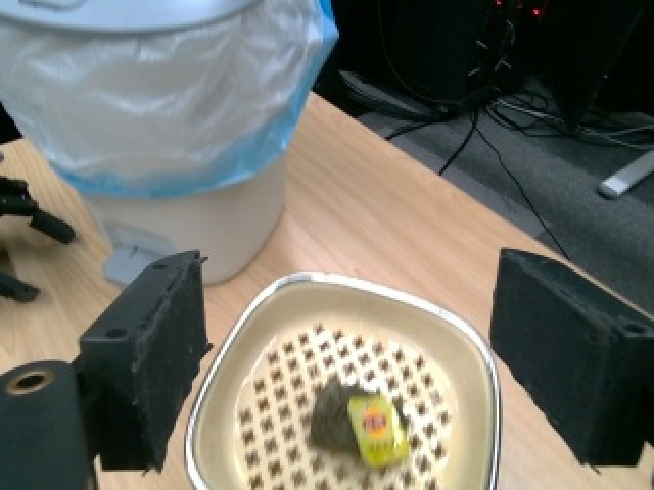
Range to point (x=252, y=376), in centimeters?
24.8 cm.
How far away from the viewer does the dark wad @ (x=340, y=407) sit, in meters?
0.226 m.
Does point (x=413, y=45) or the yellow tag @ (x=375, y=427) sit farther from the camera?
Point (x=413, y=45).
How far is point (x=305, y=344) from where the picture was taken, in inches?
10.5 in.
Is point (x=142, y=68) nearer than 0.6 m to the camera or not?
Yes.
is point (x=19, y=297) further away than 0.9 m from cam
No.
